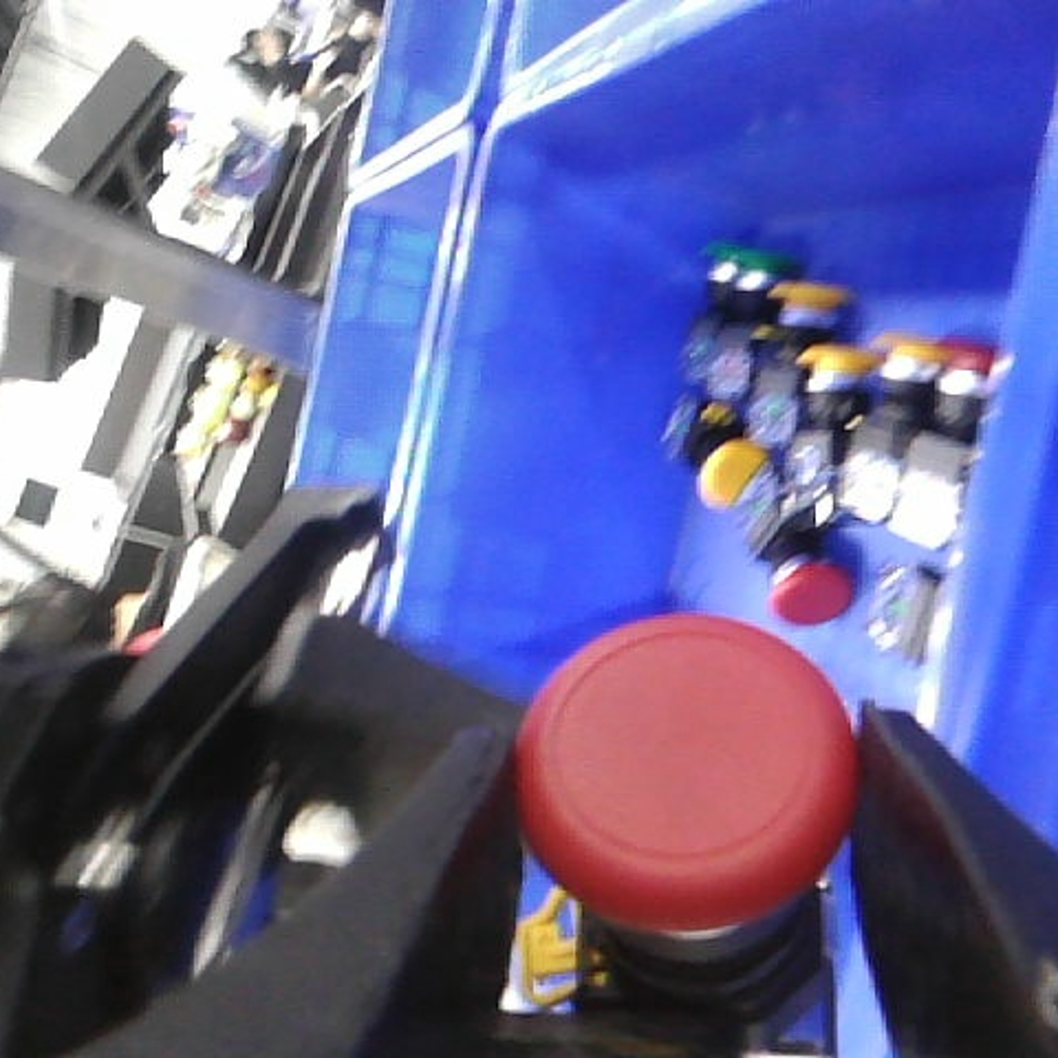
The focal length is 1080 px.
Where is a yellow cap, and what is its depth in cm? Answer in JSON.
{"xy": [739, 461], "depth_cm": 53.4}
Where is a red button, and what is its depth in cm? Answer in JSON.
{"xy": [688, 761], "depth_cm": 10.7}
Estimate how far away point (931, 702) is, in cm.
21.1
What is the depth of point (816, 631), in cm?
50.0
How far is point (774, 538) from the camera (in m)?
0.493
